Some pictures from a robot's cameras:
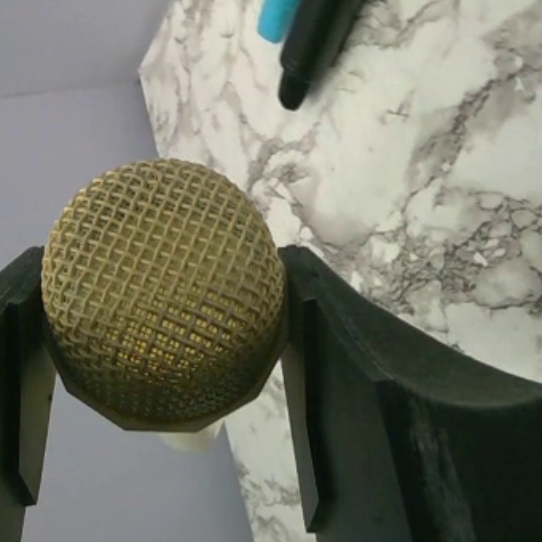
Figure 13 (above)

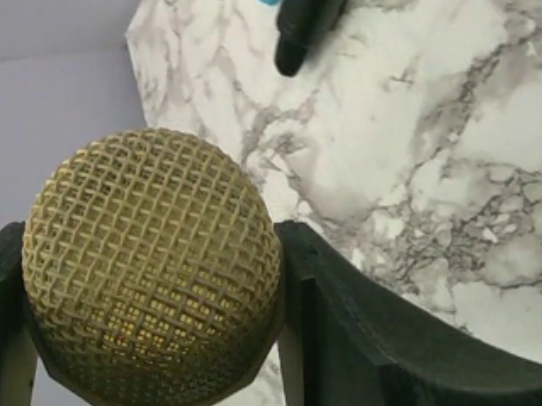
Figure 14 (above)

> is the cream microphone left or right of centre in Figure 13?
left
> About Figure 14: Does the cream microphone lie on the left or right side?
left
